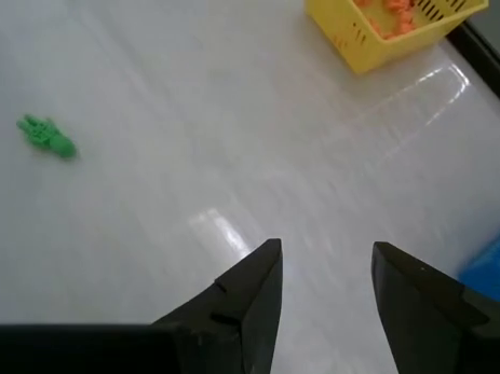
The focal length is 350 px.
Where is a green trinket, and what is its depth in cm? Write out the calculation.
Location: (46, 137)
Edges: (25, 116), (67, 158)
Span in the image = √((67 − 25)² + (158 − 116)²) = 59 px
Physical span ≈ 3.7 cm
Depth = focal length × physical span ÷ span in the image = 350 × 3.7 ÷ 59 = 21.9 cm
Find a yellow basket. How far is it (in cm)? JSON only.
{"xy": [395, 26], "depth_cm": 36.2}
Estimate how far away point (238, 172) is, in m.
0.267
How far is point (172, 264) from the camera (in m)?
0.231
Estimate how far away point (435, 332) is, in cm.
6.7
